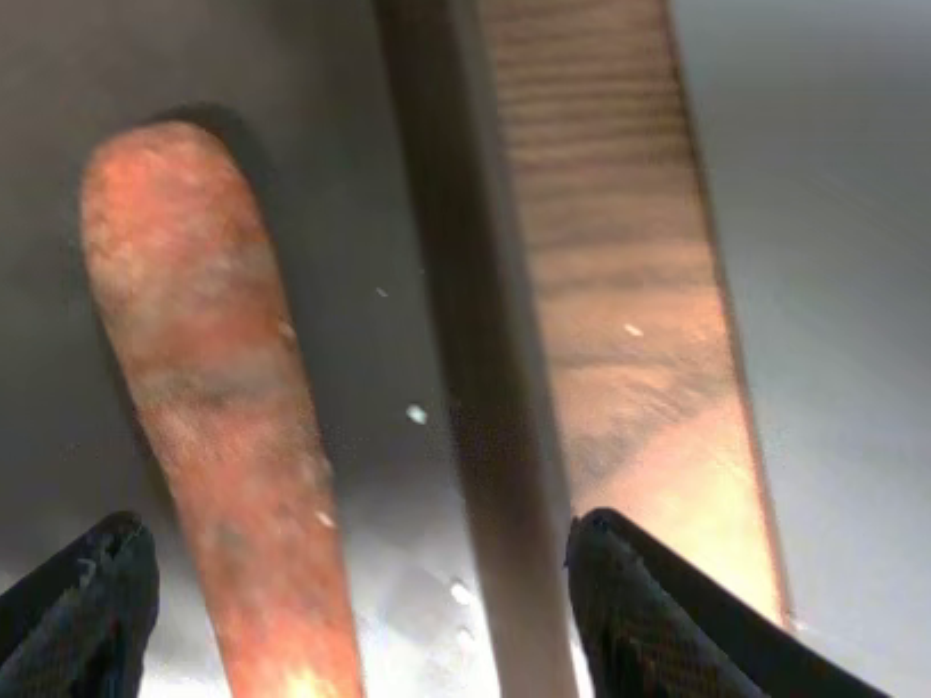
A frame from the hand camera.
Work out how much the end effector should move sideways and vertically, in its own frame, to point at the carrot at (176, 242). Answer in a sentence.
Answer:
It's 2.5 centimetres left and 3.2 centimetres up in the gripper's frame.
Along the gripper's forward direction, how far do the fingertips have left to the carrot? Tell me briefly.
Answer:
2.7 centimetres from the fingertips.
